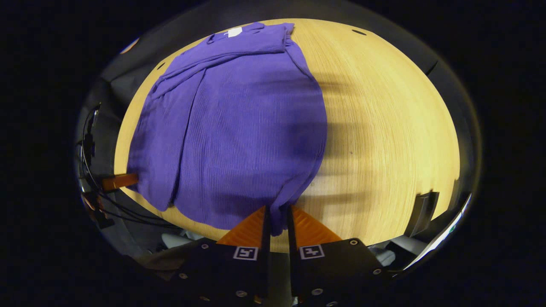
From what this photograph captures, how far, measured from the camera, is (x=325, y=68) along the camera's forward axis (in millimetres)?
159

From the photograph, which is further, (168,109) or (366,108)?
(168,109)

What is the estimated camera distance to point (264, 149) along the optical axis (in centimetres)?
14.3

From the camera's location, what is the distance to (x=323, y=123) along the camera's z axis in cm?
14.2

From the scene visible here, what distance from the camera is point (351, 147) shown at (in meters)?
0.138

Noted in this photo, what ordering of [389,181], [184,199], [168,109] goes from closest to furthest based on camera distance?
1. [389,181]
2. [184,199]
3. [168,109]

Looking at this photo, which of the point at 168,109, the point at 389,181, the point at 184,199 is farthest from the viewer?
the point at 168,109

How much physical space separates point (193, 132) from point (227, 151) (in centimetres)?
6.6

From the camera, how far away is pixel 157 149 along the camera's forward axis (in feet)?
0.557

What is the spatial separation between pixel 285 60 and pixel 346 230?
0.918 feet

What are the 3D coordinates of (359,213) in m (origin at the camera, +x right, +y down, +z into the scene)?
(0.098, 0.072, 0.123)

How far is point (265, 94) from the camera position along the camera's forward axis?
15.5cm

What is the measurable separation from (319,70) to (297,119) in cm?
11.2

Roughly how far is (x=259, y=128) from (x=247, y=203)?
93 mm

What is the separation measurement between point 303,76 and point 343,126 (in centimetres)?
9.4

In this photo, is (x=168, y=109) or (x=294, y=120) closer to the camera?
(x=294, y=120)

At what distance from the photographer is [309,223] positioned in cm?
9.7

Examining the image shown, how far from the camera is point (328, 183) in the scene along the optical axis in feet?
0.446

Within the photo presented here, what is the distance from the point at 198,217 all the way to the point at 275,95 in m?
0.202

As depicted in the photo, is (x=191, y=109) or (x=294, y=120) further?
(x=191, y=109)

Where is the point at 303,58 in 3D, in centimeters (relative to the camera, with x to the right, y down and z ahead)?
(4.6, -17.9, 15.8)

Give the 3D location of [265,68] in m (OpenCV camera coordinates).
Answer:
(-0.012, -0.152, 0.163)

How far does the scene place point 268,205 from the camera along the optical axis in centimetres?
13.6
